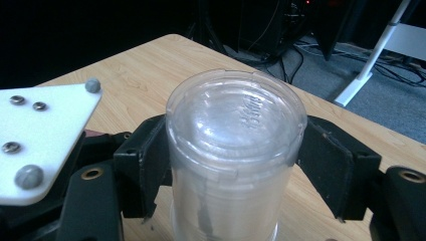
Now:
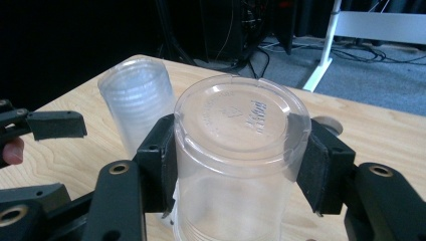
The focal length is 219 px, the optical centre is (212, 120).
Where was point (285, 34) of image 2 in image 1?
[328, 37]
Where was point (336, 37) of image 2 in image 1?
[383, 51]
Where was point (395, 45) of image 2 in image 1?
out of view
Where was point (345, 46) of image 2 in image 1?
[389, 62]
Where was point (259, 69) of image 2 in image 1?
[290, 70]
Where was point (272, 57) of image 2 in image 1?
[306, 59]
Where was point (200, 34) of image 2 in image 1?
[236, 20]
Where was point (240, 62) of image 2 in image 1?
[271, 58]
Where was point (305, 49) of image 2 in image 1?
[344, 57]
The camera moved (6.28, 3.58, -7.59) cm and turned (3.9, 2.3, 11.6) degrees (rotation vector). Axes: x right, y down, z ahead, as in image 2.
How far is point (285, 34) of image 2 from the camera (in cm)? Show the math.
In image 1: (328, 37)
Lens distortion: small
With the camera's turn undone = (328, 37) rotated by (-3.9, -2.3, -11.6) degrees = (298, 35)
Parallax in x = 298 − 285 = 13 px
Pixels from centre = 298 − 212 = 86 px
Depth = (focal length × move right − pixels from centre × move ahead) ÷ parallax = (219 × 6.28 − 86 × (-7.59)) ÷ 13 = (1375.32 − (-652.74)) ÷ 13 = 2028.06 ÷ 13 = 156.0 cm
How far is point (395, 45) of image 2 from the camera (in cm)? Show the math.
In image 1: out of view, so can't triangulate
Depth ≈ 167.2 cm
